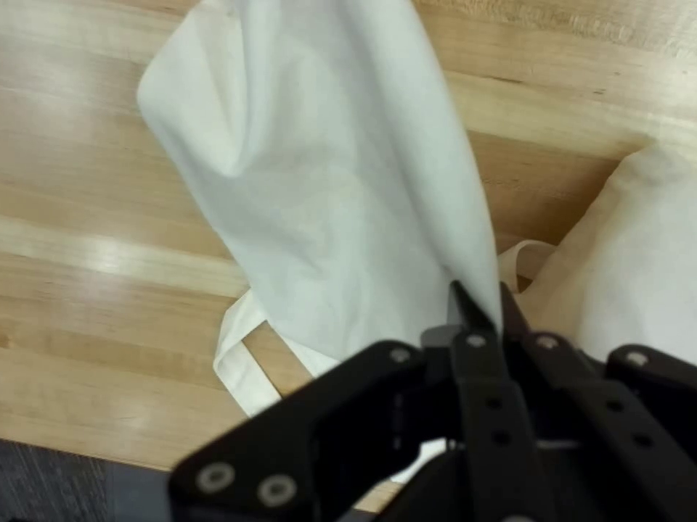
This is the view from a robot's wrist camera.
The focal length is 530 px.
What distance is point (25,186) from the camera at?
~322 millimetres
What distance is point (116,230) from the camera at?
~329 millimetres
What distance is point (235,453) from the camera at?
~89 millimetres
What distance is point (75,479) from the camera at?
~2087 millimetres
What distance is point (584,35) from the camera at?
~242 millimetres
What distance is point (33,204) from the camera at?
~327 millimetres
